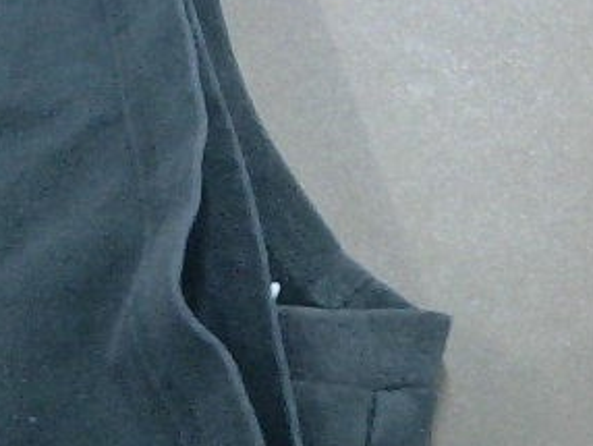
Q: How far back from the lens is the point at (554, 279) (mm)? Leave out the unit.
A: 199
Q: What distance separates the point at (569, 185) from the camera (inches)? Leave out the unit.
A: 8.3
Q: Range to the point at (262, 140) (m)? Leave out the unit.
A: 0.220
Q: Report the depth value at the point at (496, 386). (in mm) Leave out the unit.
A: 188
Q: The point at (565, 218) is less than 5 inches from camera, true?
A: No.
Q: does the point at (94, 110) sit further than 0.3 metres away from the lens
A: No.
